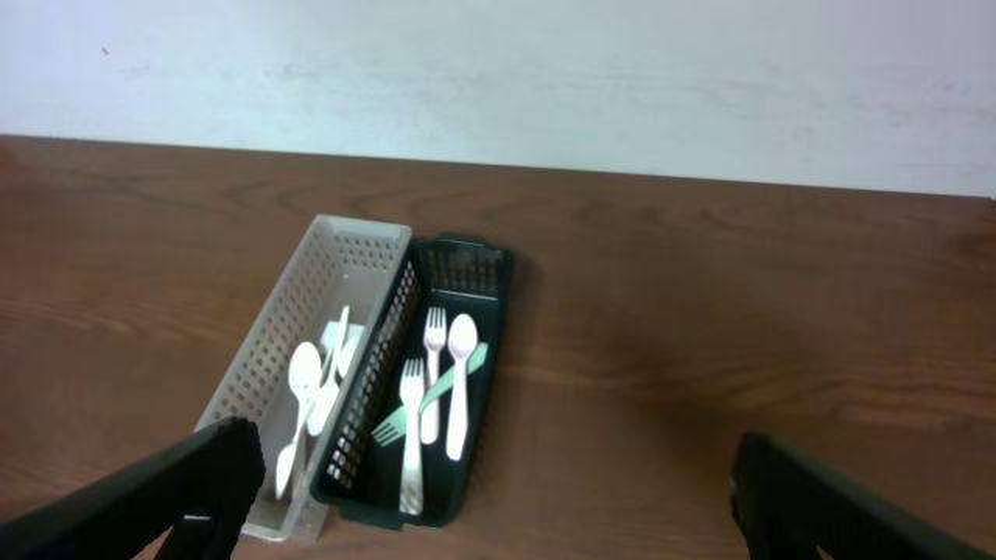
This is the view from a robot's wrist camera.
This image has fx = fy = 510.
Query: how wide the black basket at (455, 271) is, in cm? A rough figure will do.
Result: around 13 cm
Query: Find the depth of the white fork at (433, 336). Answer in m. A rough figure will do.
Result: around 0.58 m
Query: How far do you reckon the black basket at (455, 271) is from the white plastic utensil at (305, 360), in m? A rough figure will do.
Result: around 0.20 m
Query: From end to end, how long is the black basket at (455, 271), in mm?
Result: around 297 mm
